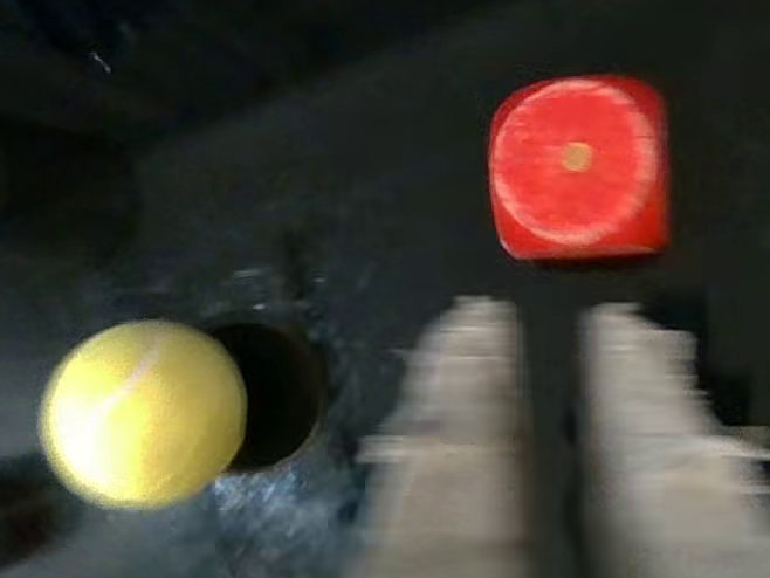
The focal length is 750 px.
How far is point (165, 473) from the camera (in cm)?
25.5
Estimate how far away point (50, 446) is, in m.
0.329
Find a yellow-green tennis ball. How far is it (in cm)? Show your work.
Location: (142, 406)
Edges: (142, 321), (142, 508)
Size in pixels = 508 - 321 = 187 px
Real size ≈ 6.5 cm
Distance from the camera = focal length · real size / size in pixels = 750 · 6.5 / 187 = 26.1 cm
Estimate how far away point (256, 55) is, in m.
0.301
